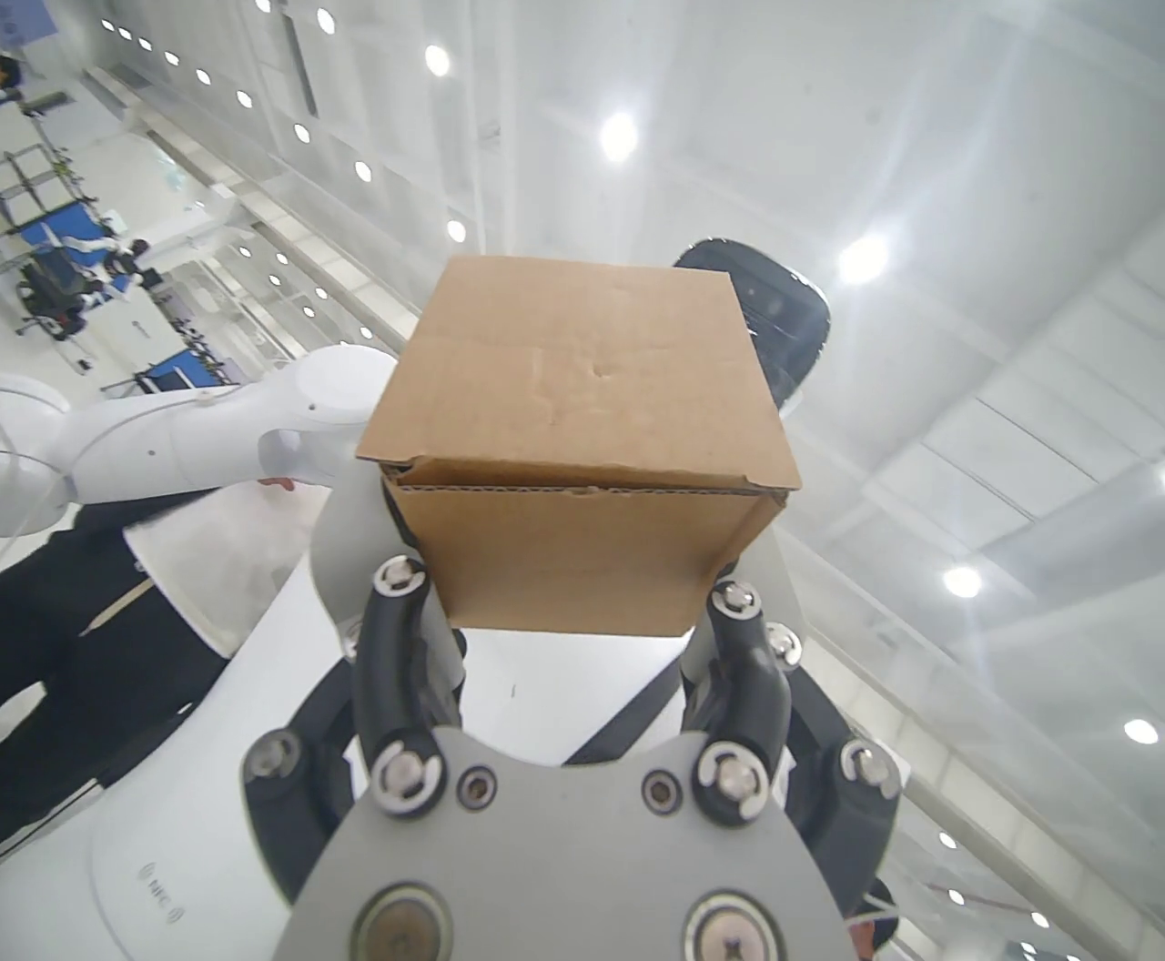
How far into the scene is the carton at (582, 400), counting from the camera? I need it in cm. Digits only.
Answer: 8.9
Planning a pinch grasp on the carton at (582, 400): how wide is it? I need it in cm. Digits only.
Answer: 8.2
